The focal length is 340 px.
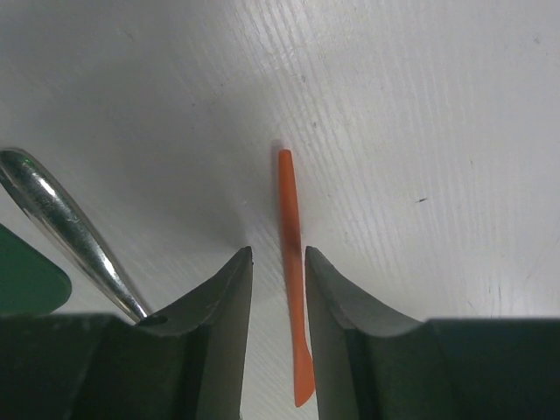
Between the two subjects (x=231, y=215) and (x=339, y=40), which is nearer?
(x=339, y=40)

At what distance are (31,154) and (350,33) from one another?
0.12m

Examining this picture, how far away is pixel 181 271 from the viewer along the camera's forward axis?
153 mm

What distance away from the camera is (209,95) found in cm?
11.7

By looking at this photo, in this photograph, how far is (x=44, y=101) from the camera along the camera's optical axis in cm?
10.7

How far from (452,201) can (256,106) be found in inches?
4.20

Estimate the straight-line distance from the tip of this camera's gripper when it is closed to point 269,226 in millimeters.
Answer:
13

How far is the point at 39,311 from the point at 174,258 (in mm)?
63

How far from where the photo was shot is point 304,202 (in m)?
0.15

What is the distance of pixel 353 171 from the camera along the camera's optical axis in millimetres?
144

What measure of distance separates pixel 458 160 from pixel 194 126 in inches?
4.52

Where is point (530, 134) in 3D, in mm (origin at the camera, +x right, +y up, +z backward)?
(113, 36, -153)

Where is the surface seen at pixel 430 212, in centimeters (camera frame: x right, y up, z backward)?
(7.2, 0.1, -16.5)

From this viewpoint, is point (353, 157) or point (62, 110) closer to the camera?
point (62, 110)

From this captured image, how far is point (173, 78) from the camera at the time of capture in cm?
11.1

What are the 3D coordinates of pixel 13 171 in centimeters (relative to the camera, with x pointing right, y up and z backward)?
(-9.0, 1.4, -11.4)

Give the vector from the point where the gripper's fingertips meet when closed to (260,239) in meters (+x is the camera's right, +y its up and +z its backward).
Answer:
(-0.008, 0.007, -0.003)

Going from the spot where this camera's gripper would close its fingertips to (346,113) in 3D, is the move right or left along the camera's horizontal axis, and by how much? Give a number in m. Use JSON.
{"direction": "right", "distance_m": 0.026}

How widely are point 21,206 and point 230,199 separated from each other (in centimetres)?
7.5

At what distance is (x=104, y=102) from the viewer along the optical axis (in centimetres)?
11.1

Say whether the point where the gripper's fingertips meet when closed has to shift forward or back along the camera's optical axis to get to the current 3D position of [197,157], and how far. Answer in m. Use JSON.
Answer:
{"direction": "back", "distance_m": 0.022}

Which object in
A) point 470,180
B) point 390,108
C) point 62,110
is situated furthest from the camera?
point 470,180

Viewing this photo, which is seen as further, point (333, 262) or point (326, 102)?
point (333, 262)

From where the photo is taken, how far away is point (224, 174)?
0.13 m

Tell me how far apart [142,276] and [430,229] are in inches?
5.48

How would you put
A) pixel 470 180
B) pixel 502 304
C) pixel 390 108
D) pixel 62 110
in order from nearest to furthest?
pixel 62 110 < pixel 390 108 < pixel 470 180 < pixel 502 304

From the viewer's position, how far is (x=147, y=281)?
15.1cm
